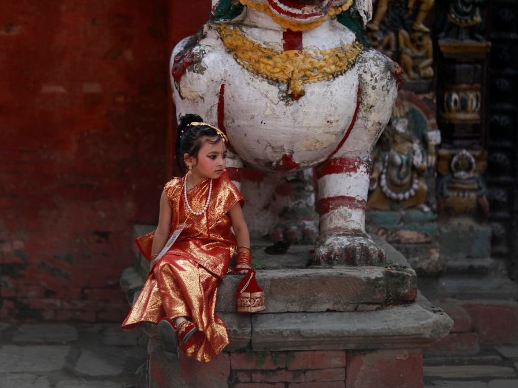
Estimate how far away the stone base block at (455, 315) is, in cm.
545.7
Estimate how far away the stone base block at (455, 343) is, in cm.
544.9
